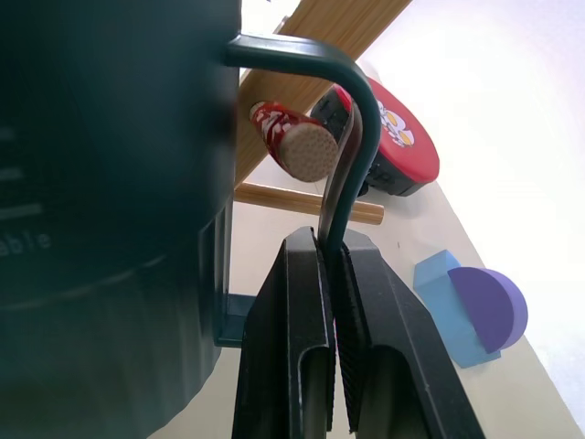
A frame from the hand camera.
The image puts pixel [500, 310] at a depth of 340 mm.
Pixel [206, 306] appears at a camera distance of 87 mm.
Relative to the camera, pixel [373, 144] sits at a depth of 65 mm.
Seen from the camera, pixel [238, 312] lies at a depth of 108 mm.
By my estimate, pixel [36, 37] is 49 mm from the camera.
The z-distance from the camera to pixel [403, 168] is 416 mm.
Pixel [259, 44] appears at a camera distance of 61 mm.
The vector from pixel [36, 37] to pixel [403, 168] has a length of 405 mm.
